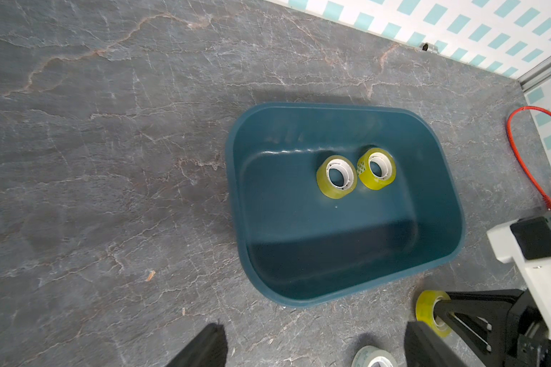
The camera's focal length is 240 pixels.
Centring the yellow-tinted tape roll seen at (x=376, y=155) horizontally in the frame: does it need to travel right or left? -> left
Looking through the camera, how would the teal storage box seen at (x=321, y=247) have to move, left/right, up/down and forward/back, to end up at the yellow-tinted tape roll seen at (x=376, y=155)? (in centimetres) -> right by 7.4, then up by 10.4, then forward by 4.8
